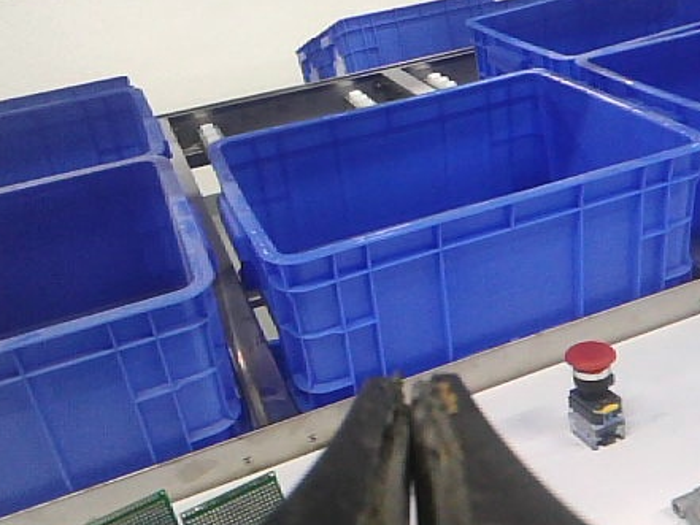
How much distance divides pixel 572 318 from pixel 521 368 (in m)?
0.071

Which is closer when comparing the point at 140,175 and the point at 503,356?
the point at 503,356

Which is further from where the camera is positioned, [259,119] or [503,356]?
[259,119]

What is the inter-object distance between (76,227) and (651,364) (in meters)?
0.579

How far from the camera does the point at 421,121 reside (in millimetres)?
894

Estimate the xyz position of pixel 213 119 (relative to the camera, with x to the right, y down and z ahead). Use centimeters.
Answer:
(-24.2, -25.5, 141.7)

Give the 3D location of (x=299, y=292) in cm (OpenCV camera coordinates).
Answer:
(-3.9, 2.3, 60.9)

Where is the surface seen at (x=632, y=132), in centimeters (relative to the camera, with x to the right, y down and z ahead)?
(28.6, -13.2, 77.5)

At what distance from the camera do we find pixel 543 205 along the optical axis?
2.133 ft

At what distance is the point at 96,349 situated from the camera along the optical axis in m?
0.572

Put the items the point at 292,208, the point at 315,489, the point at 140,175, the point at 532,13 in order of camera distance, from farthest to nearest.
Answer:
the point at 532,13, the point at 292,208, the point at 140,175, the point at 315,489

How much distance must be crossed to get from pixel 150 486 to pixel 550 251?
381 mm

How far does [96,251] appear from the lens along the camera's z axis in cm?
84.1

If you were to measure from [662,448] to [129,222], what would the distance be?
562mm

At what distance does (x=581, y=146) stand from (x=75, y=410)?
59.0cm

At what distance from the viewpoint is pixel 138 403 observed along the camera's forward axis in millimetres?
603

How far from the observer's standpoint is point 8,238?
810 millimetres

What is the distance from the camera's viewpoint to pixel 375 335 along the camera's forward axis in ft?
2.136

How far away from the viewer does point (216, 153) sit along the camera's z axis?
0.814 m

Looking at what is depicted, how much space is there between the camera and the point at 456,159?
36.45 inches

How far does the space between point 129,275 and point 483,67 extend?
2.010 feet

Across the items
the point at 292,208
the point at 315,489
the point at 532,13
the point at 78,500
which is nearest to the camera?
the point at 315,489

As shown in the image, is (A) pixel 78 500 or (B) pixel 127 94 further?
(B) pixel 127 94
